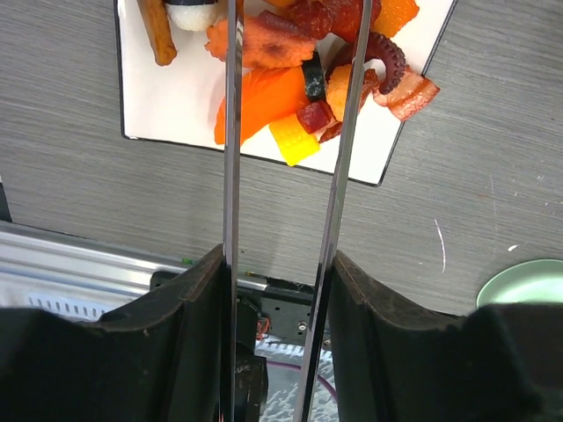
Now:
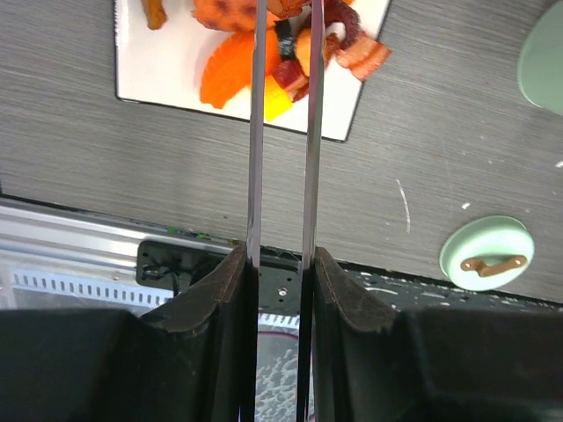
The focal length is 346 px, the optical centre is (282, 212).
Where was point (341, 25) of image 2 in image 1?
[381, 63]
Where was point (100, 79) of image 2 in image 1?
[108, 112]
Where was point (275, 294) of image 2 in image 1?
[294, 327]
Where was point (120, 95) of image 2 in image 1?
[127, 133]
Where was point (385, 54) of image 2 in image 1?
[433, 93]
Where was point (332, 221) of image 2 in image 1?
[359, 258]
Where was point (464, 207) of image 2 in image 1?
[510, 249]
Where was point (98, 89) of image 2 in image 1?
[106, 122]
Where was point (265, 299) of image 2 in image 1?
[282, 330]
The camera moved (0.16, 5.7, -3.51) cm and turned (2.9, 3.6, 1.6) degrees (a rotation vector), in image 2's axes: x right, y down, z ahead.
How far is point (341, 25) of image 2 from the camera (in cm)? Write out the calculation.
In image 1: (381, 63)
Lens distortion: small
Without the rotation = (381, 63) rotated by (-2.9, -3.6, -1.6) degrees = (352, 83)
Disparity in y = 83 - 25 = 58 px
Pixels from centre = 83 - 212 = -129 px
Depth = (focal length × move down - pixels from centre × move ahead) / disparity = (346 × 5.7 - (-129) × (-3.51)) / 58 = (1972.2 - 452.79) / 58 = 1519.41 / 58 = 26.2 cm
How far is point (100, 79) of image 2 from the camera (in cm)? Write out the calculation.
In image 1: (108, 112)
Lens distortion: small
Without the rotation = (108, 112) rotated by (-2.9, -3.6, -1.6) degrees = (80, 133)
Disparity in y = 133 - 79 = 54 px
Pixels from centre = 133 - 212 = -79 px
Depth = (focal length × move down - pixels from centre × move ahead) / disparity = (346 × 5.7 - (-79) × (-3.51)) / 54 = (1972.2 - 277.29) / 54 = 1694.91 / 54 = 31.4 cm
